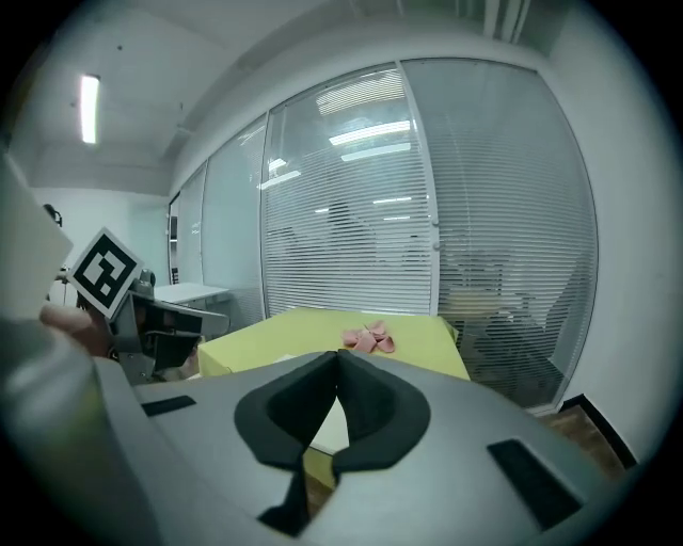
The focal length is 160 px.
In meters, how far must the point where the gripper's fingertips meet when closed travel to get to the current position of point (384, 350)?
0.39

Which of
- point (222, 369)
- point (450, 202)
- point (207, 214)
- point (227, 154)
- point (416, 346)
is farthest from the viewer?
point (207, 214)

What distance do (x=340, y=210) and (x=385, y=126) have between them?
54.0 cm

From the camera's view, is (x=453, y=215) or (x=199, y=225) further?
(x=199, y=225)

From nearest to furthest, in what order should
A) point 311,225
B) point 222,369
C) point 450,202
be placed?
1. point 222,369
2. point 450,202
3. point 311,225

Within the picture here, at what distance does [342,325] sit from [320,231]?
0.51 m

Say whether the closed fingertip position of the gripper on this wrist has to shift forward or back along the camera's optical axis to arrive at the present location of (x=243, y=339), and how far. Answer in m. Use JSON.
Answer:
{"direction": "forward", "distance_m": 0.391}

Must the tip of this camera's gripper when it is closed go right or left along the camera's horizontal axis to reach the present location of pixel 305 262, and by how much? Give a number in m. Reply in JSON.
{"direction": "left", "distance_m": 0.203}

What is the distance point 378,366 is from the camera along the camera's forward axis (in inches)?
3.13

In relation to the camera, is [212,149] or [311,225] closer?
[311,225]

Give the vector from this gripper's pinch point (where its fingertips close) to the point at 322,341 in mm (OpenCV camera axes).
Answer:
(-58, 187, 401)

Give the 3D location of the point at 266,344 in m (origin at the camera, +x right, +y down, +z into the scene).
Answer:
(-0.252, 0.250, 0.478)

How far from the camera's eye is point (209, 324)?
153 mm

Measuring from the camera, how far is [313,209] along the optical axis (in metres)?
0.88

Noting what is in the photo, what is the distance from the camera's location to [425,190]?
65.3 cm

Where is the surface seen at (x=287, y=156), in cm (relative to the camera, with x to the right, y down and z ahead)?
(-36.8, -76.6, 92.4)

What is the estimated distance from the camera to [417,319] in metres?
0.65

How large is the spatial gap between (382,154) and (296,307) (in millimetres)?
964

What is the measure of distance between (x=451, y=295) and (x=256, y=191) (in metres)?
1.39

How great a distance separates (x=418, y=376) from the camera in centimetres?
6.4

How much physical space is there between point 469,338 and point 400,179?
836 mm

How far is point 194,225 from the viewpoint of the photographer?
4.894 feet

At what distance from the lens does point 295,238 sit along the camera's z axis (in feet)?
3.06

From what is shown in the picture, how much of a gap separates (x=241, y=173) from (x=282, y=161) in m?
0.47

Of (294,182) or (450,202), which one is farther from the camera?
(294,182)

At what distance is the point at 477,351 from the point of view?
0.61 meters

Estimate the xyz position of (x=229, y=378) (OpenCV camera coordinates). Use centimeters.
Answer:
(-5.3, 5.1, 5.8)
